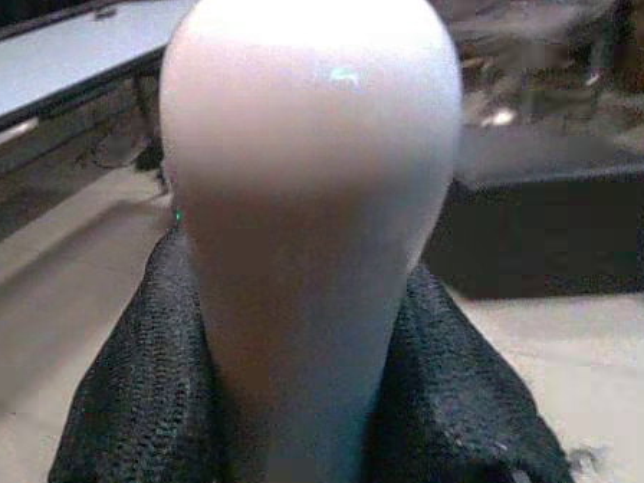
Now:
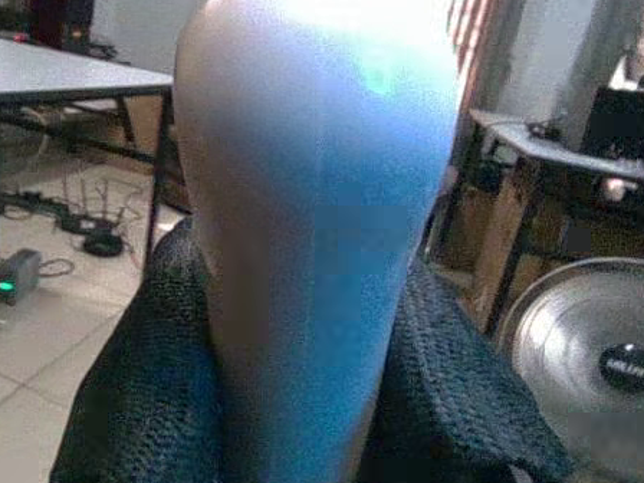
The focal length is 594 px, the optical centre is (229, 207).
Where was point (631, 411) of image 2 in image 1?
out of view
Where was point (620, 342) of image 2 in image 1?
out of view
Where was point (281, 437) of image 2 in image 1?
on the gripper
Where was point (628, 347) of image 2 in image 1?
out of view
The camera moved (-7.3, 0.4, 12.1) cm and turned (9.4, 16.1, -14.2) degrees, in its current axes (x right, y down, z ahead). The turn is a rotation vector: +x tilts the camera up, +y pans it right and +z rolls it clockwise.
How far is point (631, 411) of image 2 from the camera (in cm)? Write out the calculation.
Same point in image 1: out of view, so can't triangulate
Estimated depth ≈ 109.4 cm
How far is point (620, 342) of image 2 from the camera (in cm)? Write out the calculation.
Same point in image 1: out of view, so can't triangulate
Estimated depth ≈ 109.7 cm
